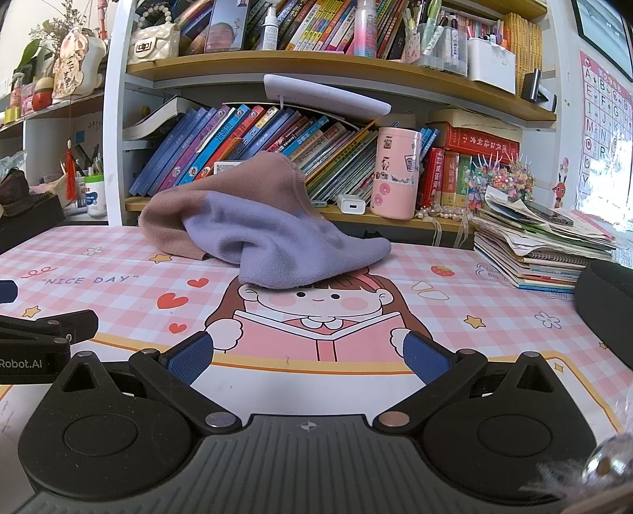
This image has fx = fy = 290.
Find the depth of pixel column 400, row 366. Tell me briefly.

Looking through the camera, pixel column 400, row 366 is about 21.8 centimetres away.

How much distance lies between pixel column 284, row 244 and pixel column 302, row 213, point to point? Tell me briefly.

Between pixel column 284, row 244 and pixel column 302, row 213, the distance is 13.0 centimetres.

How far from the camera would you say pixel column 243, row 31 is? Tell me briefly.

The range from the camera to pixel column 243, row 31 is 42.1 centimetres.

